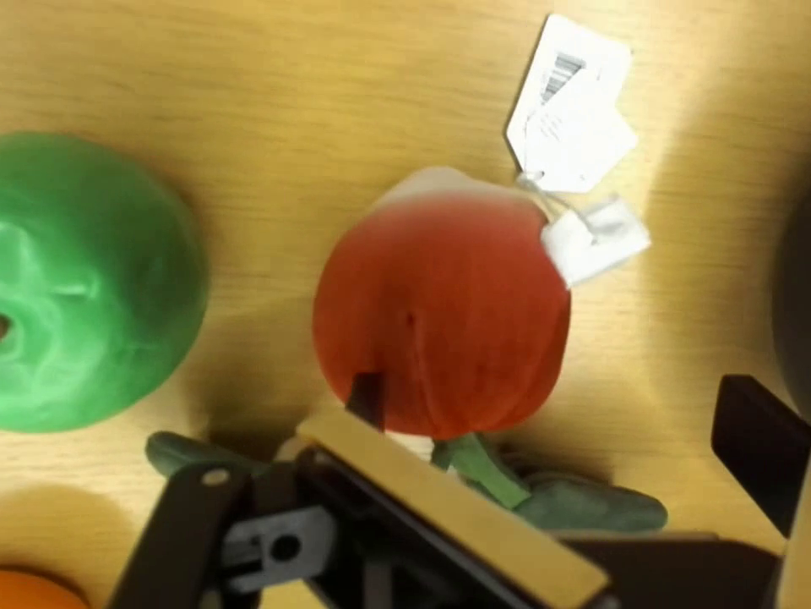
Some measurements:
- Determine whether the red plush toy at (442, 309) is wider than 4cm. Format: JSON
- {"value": true}
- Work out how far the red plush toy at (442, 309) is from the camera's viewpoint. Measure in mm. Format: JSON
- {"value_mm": 155}
